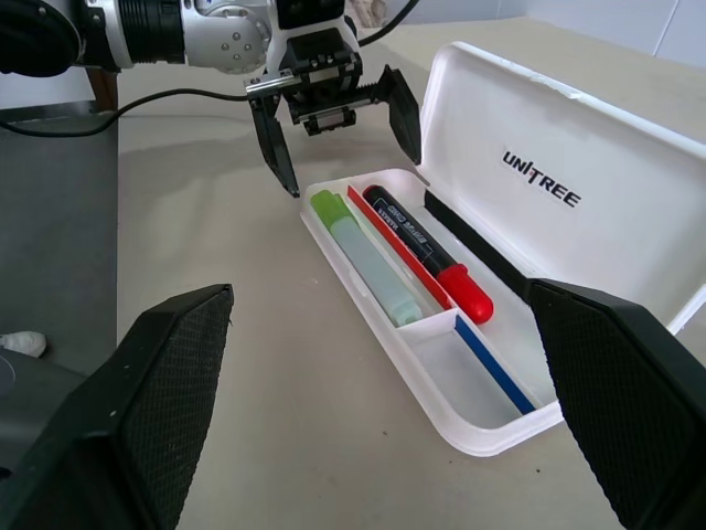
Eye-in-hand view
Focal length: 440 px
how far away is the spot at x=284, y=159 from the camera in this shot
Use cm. 27.1 cm
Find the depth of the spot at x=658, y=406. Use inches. 2.4 in
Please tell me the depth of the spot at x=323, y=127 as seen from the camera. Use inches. 12.4 in
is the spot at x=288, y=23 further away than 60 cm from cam no
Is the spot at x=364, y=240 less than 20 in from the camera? yes
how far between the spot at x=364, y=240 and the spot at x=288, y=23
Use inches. 6.0 in
